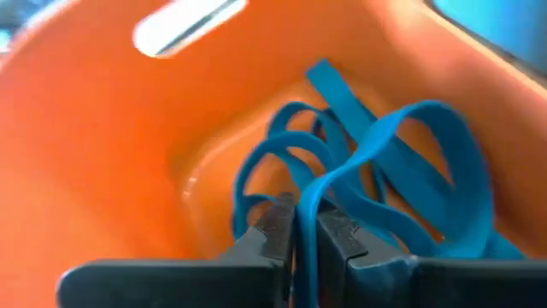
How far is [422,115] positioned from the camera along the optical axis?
0.422 feet

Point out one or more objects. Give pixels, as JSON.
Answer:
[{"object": "blue rubber band", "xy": [389, 154]}]

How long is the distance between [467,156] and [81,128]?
0.604ft

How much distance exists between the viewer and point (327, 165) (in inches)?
6.19

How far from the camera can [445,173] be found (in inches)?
6.01

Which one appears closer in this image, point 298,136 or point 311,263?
point 311,263

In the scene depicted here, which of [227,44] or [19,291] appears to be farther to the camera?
[227,44]

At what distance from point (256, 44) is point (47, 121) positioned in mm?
109

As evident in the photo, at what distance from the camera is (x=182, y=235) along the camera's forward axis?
0.172m

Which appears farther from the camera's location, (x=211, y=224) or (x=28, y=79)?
(x=211, y=224)

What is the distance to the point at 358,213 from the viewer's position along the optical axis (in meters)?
0.132

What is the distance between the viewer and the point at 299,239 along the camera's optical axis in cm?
8.6

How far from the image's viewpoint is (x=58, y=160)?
0.121 m

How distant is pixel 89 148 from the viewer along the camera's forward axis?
5.26 inches

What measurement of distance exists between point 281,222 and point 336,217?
0.016 m

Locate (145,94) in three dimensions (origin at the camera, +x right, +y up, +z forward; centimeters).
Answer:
(-7.0, 3.3, 14.9)

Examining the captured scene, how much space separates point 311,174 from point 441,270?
0.424 feet

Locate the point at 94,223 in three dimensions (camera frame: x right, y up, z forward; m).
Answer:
(-0.082, -0.031, 0.125)
